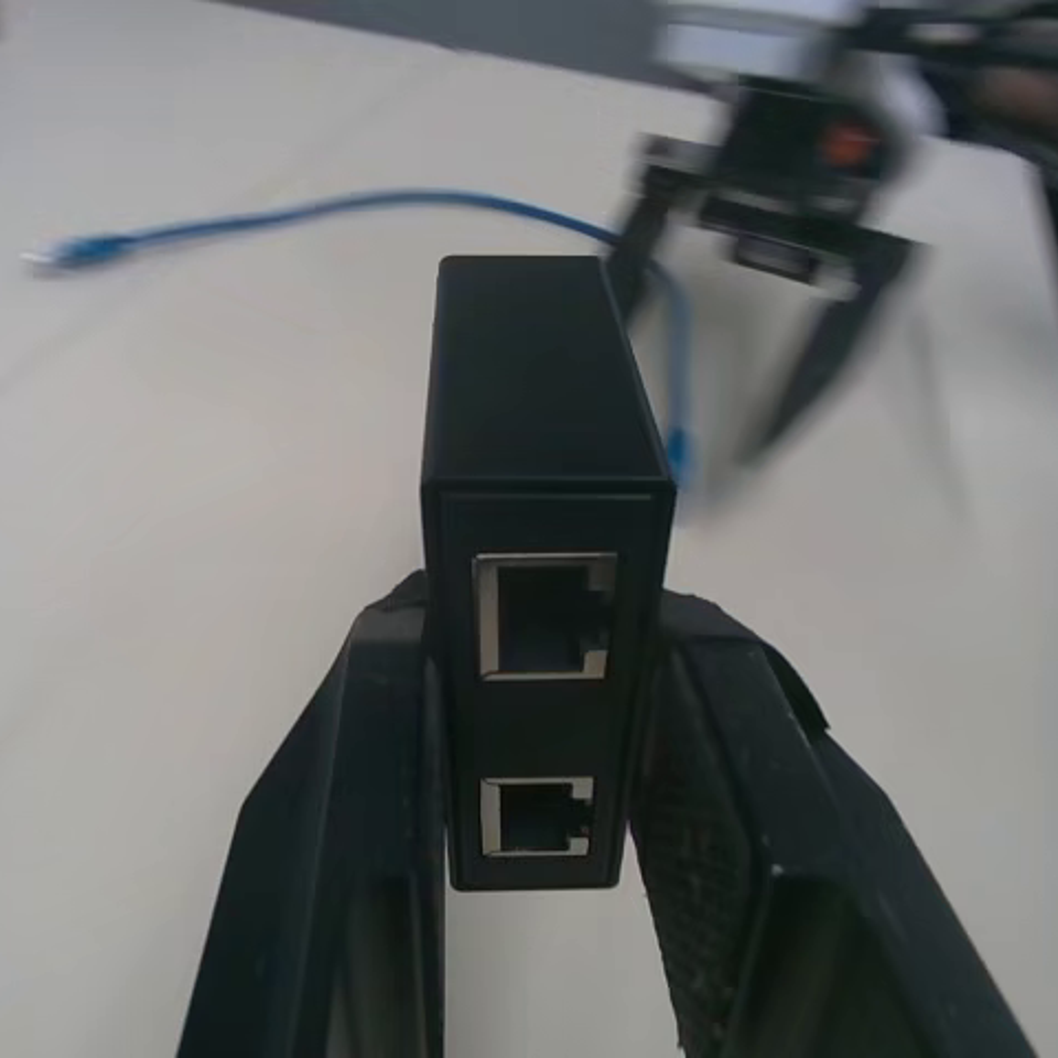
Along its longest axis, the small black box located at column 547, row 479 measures 72 mm.
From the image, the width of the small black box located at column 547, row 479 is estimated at 20 mm.
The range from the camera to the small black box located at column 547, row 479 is 71 mm.
